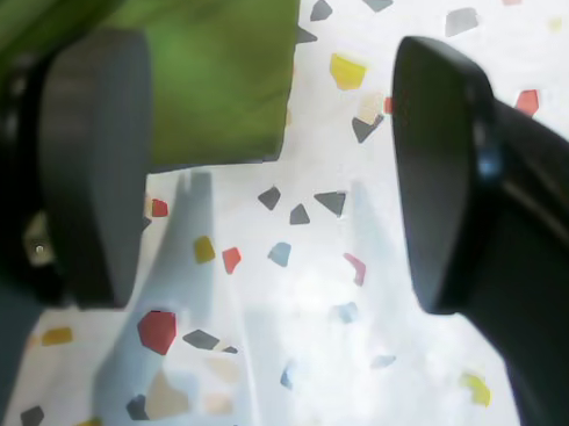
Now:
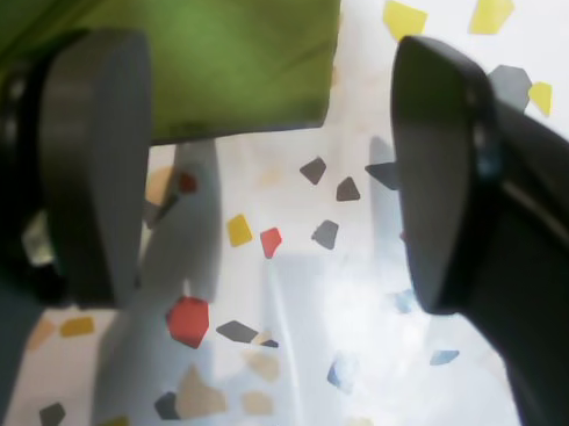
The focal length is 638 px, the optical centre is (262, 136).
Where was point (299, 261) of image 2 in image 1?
[256, 277]
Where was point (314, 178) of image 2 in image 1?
[270, 204]
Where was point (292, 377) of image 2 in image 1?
[249, 381]
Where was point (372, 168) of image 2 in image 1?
[320, 196]
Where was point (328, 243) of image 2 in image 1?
[281, 261]
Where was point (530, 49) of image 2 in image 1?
hidden
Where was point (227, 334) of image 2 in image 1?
[192, 342]
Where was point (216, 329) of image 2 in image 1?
[182, 337]
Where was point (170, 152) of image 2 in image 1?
hidden
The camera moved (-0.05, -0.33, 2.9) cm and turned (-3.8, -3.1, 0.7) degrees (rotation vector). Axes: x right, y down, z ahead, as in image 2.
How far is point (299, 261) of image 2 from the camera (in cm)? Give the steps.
In image 1: (256, 277)
Lens distortion: small
Corrected for the turn = (256, 277) rotated by (3.8, 3.1, -0.7) degrees = (292, 233)
Shift in y = 233 - 261 = -28 px
Pixels from centre = 233 - 136 = 97 px
Depth = (focal length * move down - pixels from centre * move ahead) / shift = (638 * (-0.33) - 97 * 2.9) / (-28) = (-210.54 - 281.3) / (-28) = -491.84 / (-28) = 17.6 cm
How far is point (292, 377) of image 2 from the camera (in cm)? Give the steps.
In image 1: (249, 381)
Lens distortion: small
Corrected for the turn = (249, 381) rotated by (3.8, 3.1, -0.7) degrees = (286, 334)
Shift in y = 334 - 377 = -43 px
Pixels from centre = 334 - 136 = 198 px
Depth = (focal length * move down - pixels from centre * move ahead) / shift = (638 * (-0.33) - 198 * 2.9) / (-43) = (-210.54 - 574.2) / (-43) = -784.74 / (-43) = 18.2 cm
